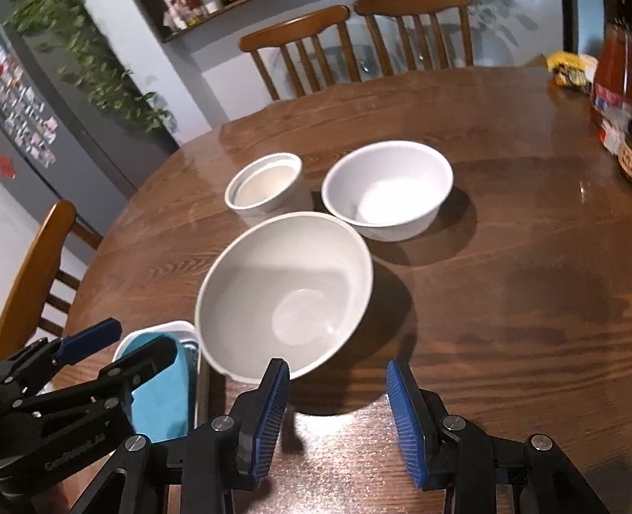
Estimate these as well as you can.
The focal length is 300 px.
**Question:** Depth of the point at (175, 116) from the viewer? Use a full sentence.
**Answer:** The distance between the lens and the point at (175, 116) is 126.2cm.

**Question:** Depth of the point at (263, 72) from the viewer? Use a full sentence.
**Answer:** The distance between the lens and the point at (263, 72) is 104.2cm.

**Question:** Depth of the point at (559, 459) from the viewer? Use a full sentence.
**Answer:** The distance between the lens and the point at (559, 459) is 4.6cm.

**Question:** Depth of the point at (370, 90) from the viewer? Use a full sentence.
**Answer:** The distance between the lens and the point at (370, 90) is 49.3cm.

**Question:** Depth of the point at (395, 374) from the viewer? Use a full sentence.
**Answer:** The distance between the lens and the point at (395, 374) is 10.2cm.

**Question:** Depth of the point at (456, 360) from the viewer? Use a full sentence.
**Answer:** The distance between the lens and the point at (456, 360) is 18.9cm.

